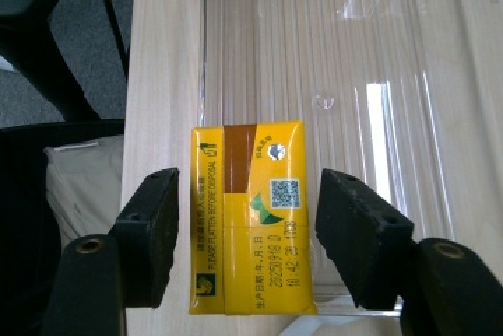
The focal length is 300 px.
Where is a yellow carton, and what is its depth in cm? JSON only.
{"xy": [250, 279], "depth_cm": 9.4}
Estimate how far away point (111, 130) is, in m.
0.442
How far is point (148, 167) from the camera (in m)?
0.228
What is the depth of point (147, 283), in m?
0.073
